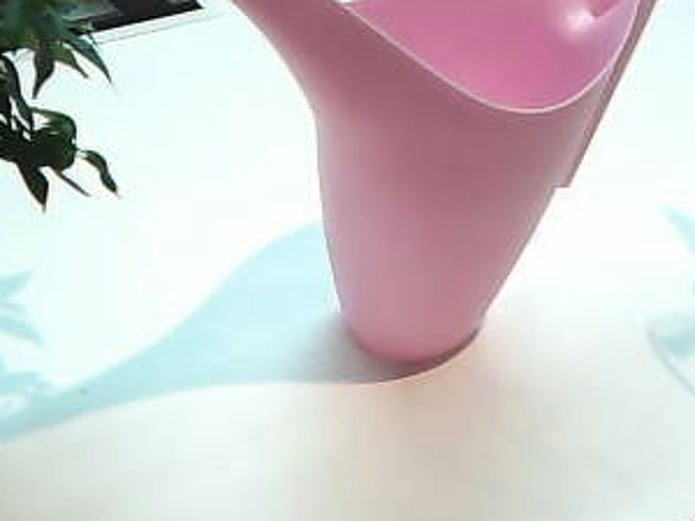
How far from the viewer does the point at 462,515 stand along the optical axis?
532mm

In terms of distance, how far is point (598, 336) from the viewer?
2.104 feet

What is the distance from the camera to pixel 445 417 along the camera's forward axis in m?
0.579

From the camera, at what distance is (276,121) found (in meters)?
0.776

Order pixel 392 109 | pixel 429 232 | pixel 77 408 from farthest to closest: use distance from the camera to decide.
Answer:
pixel 77 408
pixel 429 232
pixel 392 109

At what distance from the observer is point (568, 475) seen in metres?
0.558

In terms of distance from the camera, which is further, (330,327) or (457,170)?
(330,327)

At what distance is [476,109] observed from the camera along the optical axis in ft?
1.450

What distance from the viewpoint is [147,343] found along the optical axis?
595 millimetres

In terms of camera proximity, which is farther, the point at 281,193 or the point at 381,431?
the point at 281,193

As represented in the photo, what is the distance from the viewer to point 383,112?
0.447m

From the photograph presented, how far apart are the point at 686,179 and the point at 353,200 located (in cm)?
35.7

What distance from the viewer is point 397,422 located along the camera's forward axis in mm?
572

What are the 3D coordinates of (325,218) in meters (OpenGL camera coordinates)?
(-0.012, 0.022, -0.554)

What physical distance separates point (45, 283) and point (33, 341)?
0.156ft

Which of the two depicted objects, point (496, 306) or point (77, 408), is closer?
point (77, 408)

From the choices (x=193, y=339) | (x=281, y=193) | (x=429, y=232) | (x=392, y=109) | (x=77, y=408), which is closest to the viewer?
(x=392, y=109)

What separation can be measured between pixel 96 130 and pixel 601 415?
0.396 metres

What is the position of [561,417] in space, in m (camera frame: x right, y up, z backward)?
(0.119, -0.088, -0.589)

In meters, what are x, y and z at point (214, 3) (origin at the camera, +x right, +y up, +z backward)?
(-0.113, 0.218, -0.896)

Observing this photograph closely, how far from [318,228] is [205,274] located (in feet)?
0.287

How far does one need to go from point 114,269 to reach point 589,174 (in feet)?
1.138

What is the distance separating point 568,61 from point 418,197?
0.116m
